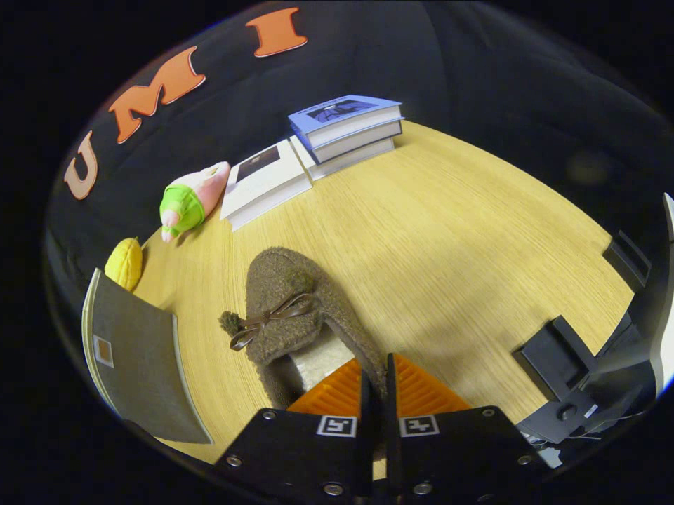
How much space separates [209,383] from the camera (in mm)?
206

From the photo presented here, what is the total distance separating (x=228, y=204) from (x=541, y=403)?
1.689 feet

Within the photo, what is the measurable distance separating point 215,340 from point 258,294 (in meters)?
0.144

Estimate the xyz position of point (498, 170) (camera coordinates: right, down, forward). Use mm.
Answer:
(234, -148, 263)

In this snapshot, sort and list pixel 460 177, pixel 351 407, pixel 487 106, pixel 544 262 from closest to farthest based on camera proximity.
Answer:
1. pixel 351 407
2. pixel 544 262
3. pixel 460 177
4. pixel 487 106

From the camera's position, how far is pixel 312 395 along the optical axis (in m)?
0.091

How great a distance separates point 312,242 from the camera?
0.285 metres

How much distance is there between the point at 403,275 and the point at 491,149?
0.810 m

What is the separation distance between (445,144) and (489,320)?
369 mm

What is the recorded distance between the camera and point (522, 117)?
16.47 inches

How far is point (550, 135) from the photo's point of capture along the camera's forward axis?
14.54 inches

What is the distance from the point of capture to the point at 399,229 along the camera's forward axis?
252 mm

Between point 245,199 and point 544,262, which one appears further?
point 245,199

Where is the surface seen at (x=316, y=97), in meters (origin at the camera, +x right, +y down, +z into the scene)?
(-0.095, -0.564, 0.575)

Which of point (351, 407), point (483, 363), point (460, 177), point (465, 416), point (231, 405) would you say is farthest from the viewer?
point (460, 177)

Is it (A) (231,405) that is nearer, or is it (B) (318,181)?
(A) (231,405)

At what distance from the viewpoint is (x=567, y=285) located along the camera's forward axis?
0.438ft

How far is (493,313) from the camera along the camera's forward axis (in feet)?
0.508

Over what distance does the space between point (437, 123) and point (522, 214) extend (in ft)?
2.410

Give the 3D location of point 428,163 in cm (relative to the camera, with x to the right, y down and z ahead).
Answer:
(13.9, -16.6, 32.1)

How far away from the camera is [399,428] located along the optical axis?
55 millimetres

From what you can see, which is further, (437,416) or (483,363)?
(483,363)

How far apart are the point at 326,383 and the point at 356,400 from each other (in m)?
0.022
